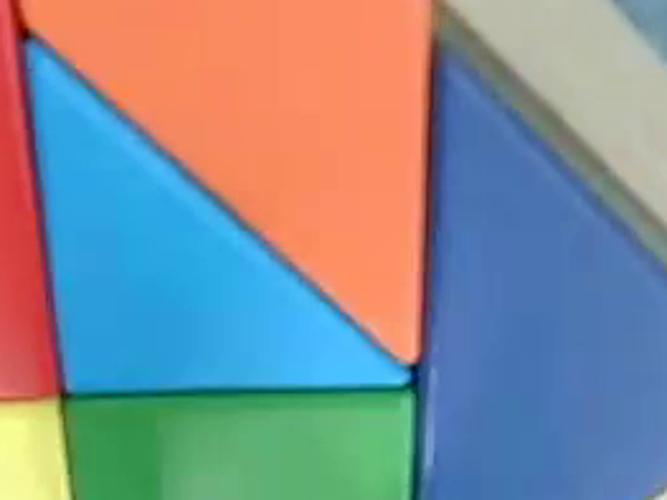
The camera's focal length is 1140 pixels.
Q: please estimate depth for the light blue triangle at (171, 270)
A: 109 mm
Q: what depth is the dark blue triangle at (564, 346) at
A: 115 mm
Q: Depth estimate for the surface at (358, 453), please.
A: 116 mm
Q: How distant is the light blue triangle at (171, 270) from the surface at (270, 67)?
A: 21 mm
Q: Give me the range from the camera to the surface at (69, 435).
A: 114 mm
Q: What depth would a depth sensor at the camera report for the surface at (270, 67)?
A: 104 mm
Q: Is the surface at (84, 110) more distant from the camera than 200 mm? (Y/N)
A: N
